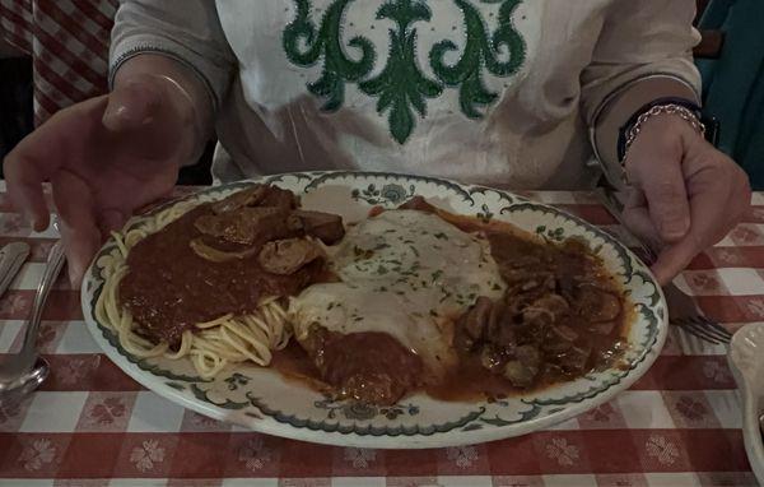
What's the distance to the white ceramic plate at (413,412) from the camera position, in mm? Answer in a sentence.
The white ceramic plate at (413,412) lies at roughly 704 millimetres from the camera.

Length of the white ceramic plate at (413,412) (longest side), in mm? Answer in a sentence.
The estimated length of the white ceramic plate at (413,412) is 331 millimetres.

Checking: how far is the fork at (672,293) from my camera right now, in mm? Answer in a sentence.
The fork at (672,293) is at a depth of 832 millimetres.

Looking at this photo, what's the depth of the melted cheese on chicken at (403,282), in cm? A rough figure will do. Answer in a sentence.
The distance between the lens and the melted cheese on chicken at (403,282) is 79 centimetres.

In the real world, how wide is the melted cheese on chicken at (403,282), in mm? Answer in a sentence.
The breadth of the melted cheese on chicken at (403,282) is about 142 millimetres.

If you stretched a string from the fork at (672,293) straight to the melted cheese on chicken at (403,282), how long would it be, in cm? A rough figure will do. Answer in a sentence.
The fork at (672,293) and the melted cheese on chicken at (403,282) sit about 20 centimetres from each other.

